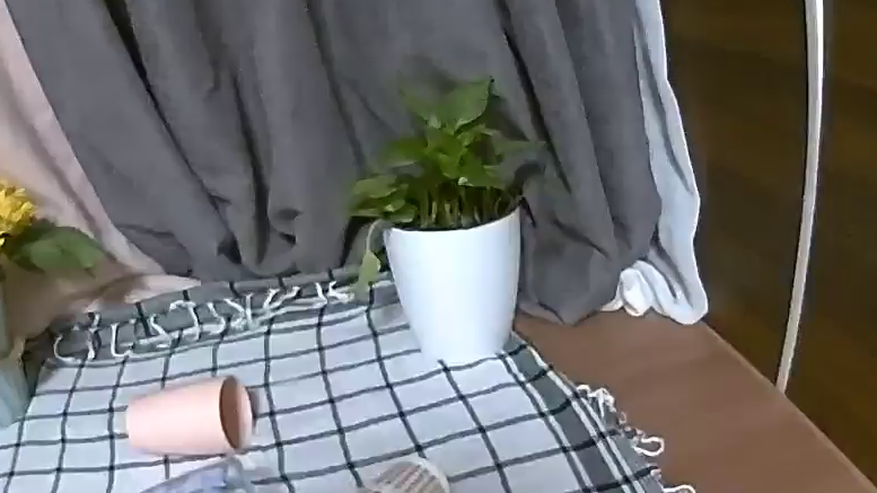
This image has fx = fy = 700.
If the image were flipped top to bottom before planning, on which side, left or right, would the pink cup appear?
Answer:
Left.
A person stands in front of the camera, facing it. Which of their hands, right or left, is nearer to the pink cup?
Answer:
Right.
